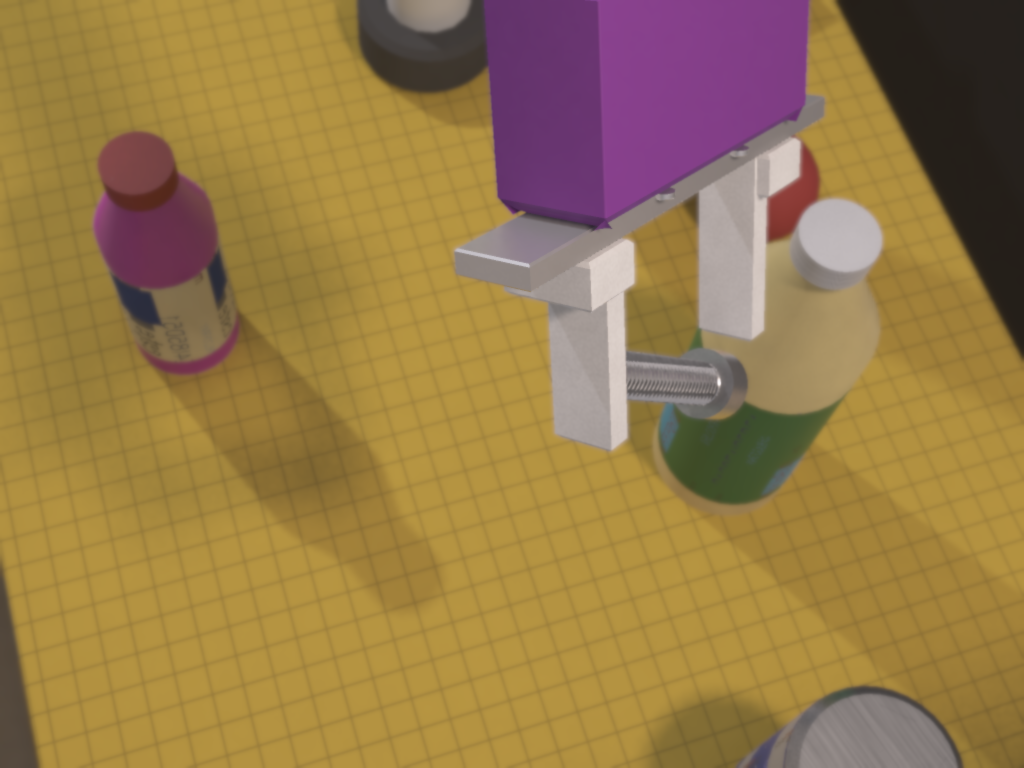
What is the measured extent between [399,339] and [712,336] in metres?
0.195

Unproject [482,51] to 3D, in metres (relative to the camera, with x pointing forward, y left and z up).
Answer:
(0.734, 0.016, 0.177)

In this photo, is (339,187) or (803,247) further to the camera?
(339,187)

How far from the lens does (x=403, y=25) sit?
28.49 inches

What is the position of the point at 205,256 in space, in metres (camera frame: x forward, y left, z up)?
(0.591, 0.131, 0.054)

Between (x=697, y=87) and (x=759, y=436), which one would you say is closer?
(x=697, y=87)

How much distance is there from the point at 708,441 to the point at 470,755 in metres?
0.172

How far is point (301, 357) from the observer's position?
678mm

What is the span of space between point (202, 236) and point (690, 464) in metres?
0.237

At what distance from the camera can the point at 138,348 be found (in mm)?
672

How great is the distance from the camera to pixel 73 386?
2.173 feet

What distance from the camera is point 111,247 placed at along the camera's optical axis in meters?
0.575

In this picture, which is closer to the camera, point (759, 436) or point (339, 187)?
point (759, 436)

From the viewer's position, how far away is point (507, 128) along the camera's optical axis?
28.5cm

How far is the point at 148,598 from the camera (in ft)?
2.040

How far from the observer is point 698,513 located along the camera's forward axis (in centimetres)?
65.8

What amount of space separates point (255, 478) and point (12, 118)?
24.3cm
